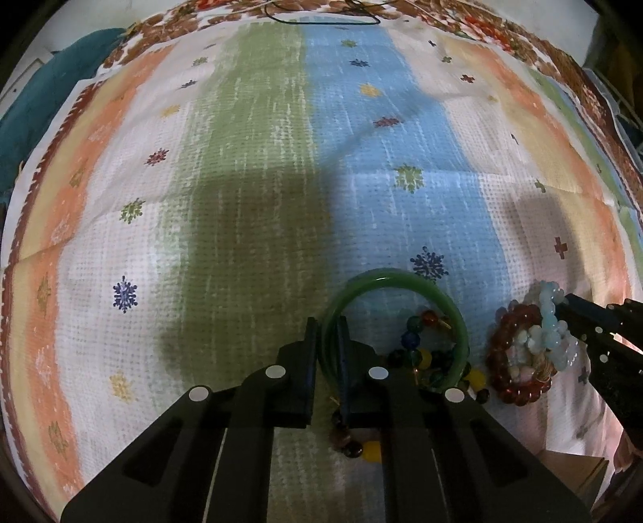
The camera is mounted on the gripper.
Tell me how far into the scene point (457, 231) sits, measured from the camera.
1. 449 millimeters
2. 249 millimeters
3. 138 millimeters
3
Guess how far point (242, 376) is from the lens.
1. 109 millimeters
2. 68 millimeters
1
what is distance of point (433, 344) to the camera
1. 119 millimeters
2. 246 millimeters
1
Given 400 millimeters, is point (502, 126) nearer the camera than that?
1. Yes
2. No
1
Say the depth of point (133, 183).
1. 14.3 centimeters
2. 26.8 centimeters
1
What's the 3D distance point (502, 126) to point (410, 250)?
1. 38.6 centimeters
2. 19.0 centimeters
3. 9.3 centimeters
2
